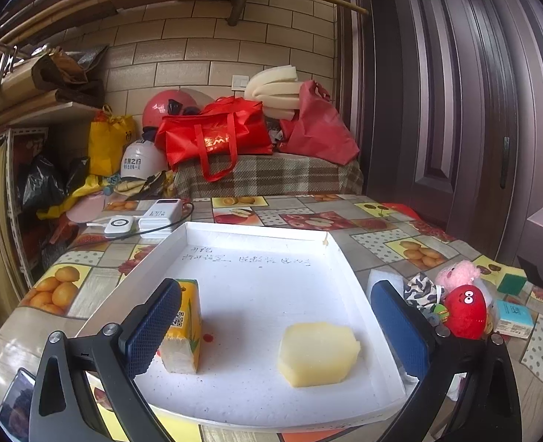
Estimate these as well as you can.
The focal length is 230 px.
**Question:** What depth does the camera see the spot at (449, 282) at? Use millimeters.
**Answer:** About 228 mm.

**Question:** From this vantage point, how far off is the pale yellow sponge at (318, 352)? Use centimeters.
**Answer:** About 15.7 cm.

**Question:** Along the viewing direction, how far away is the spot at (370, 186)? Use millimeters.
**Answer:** About 914 mm.

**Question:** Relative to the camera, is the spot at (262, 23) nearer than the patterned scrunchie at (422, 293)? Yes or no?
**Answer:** No.

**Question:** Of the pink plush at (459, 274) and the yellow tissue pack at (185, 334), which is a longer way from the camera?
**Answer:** The pink plush.

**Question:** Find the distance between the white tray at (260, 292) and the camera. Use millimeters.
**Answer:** About 271 mm.

